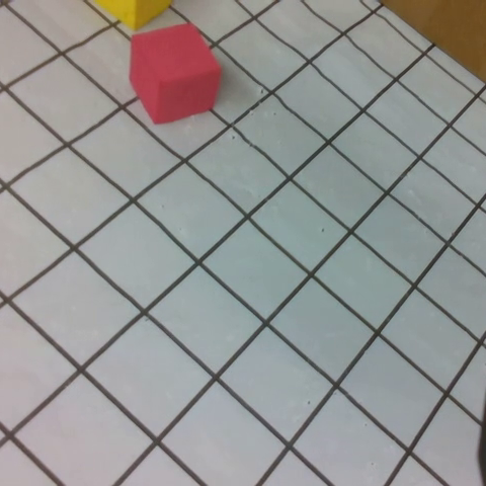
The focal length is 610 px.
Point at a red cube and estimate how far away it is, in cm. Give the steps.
Position in the image: (173, 74)
Endpoints: (164, 28), (186, 116)
Size in pixels = √((186 − 164)² + (116 − 28)²) = 91 px
Real size ≈ 4.9 cm
Distance = focal length × real size ÷ size in pixels = 610 × 4.9 ÷ 91 = 32.8 cm
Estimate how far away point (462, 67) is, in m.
0.434
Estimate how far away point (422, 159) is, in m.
0.388
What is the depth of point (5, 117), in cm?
32.0
